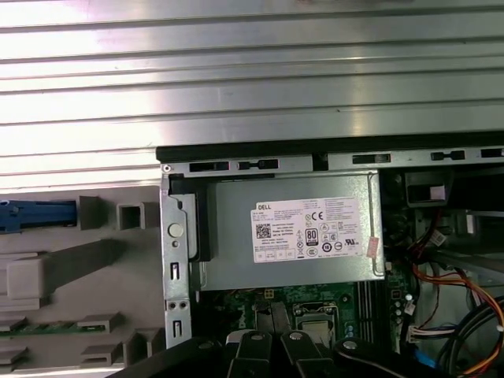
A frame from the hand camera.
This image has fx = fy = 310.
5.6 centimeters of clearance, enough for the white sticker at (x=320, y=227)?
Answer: yep
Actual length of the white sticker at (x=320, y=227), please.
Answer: 7.7 centimeters
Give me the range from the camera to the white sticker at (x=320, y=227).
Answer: 22.1 centimeters
